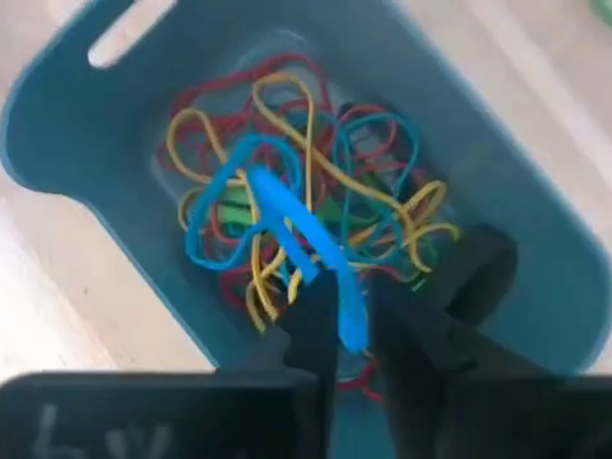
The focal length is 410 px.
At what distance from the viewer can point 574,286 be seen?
13.9 centimetres

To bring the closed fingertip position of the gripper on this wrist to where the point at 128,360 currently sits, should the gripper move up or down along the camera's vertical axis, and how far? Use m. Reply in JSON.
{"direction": "down", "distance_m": 0.055}

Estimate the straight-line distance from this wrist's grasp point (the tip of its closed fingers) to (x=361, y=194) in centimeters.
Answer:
8.8

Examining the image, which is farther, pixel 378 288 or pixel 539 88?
pixel 539 88

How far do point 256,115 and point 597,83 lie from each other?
166mm

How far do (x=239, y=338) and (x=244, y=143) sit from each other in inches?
3.67

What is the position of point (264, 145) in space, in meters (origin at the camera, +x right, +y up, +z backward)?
(-0.019, 0.037, -0.185)

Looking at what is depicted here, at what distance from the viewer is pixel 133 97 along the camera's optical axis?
191 mm

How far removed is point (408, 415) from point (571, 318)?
9.4cm

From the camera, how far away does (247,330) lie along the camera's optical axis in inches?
8.20

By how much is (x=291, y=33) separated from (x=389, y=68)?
6.3cm

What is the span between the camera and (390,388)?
86 millimetres

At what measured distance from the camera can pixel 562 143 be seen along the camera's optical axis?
0.201 meters

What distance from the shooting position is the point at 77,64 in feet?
0.526

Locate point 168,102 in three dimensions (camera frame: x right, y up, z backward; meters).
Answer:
(-0.069, 0.064, -0.208)

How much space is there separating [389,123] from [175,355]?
0.547 feet

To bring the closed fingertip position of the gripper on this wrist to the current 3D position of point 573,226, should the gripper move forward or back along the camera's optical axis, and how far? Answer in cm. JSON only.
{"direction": "forward", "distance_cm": 2.3}

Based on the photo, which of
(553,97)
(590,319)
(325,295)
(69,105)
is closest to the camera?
(325,295)

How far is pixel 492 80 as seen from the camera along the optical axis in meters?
0.204

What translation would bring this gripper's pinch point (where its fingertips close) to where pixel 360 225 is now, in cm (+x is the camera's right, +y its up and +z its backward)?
(1.5, 2.1, -8.6)

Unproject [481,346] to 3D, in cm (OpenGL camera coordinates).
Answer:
(2.9, -1.9, -6.8)

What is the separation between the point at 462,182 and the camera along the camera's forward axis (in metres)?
0.183

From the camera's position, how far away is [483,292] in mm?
179

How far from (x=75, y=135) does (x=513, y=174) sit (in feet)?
0.570

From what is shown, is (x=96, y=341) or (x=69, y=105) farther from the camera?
(x=96, y=341)

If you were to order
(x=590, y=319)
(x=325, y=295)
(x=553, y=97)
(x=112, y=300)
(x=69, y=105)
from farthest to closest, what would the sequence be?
(x=112, y=300), (x=553, y=97), (x=69, y=105), (x=590, y=319), (x=325, y=295)

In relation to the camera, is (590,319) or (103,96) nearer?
(590,319)
